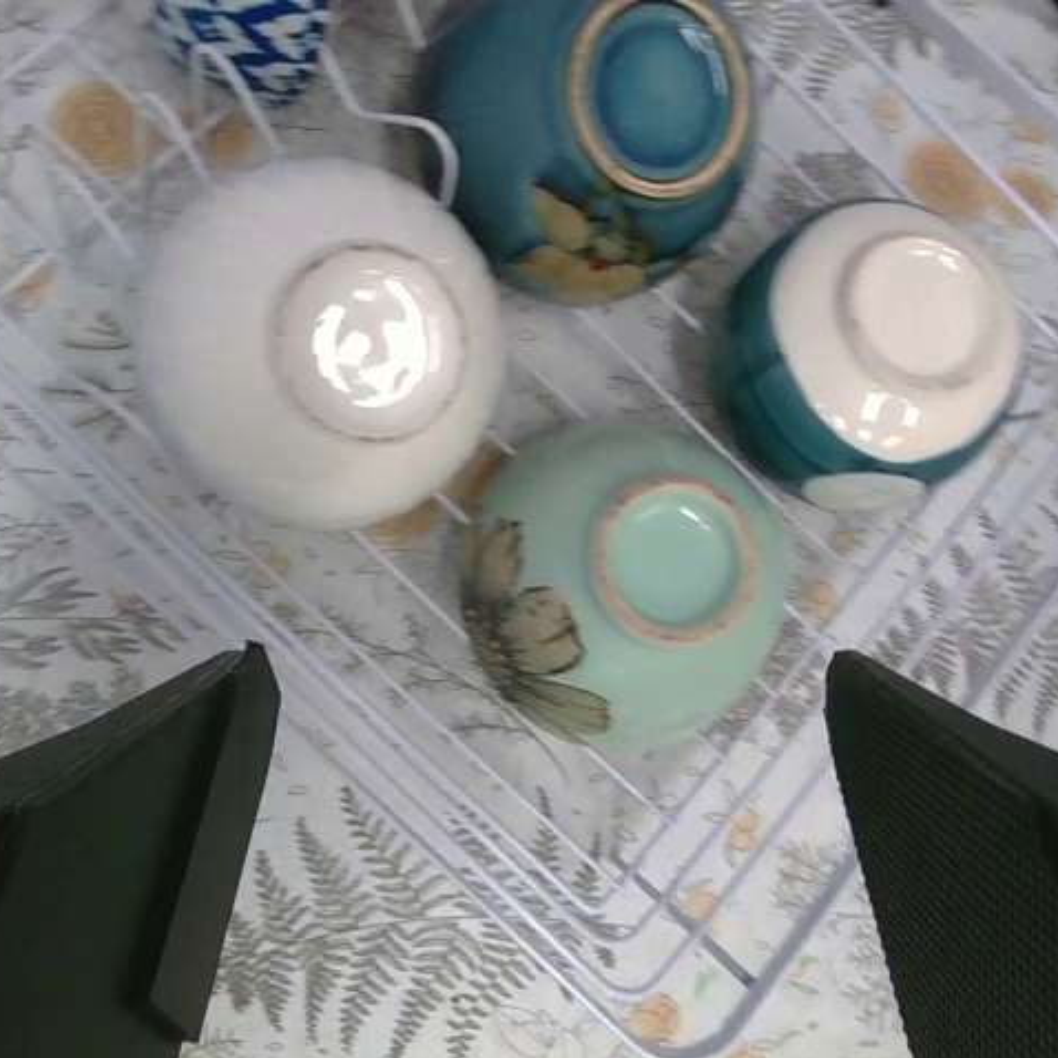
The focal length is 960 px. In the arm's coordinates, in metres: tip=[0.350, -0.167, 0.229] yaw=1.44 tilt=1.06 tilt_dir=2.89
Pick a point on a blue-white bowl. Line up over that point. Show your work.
Blue-white bowl: pixel (268, 49)
Spot straight below the gripper: (438, 688)
Error right in the picture ≈ -0.064 m
Error up in the picture ≈ 0.195 m
Picture right, in the arm's axes = (cos(yaw), sin(yaw)) = (cos(1.44), sin(1.44)) = (0.130, 0.991)
Picture up, in the arm's axes = (-sin(yaw), cos(yaw)) = (-0.991, 0.130)
Move = error right × picture right + error up × picture up = -0.064 × (0.130, 0.991) + 0.195 × (-0.991, 0.130) = (-0.202, -0.038) m
Goal = tip + move = (0.350, -0.167) + (-0.202, -0.038) = (0.148, -0.205) m
Distance to move = √((-0.202)² + (-0.038)²) = 0.206 m
Lined up to begin with (within 0.02 m)? 0.206 ≥ 0.02, so no
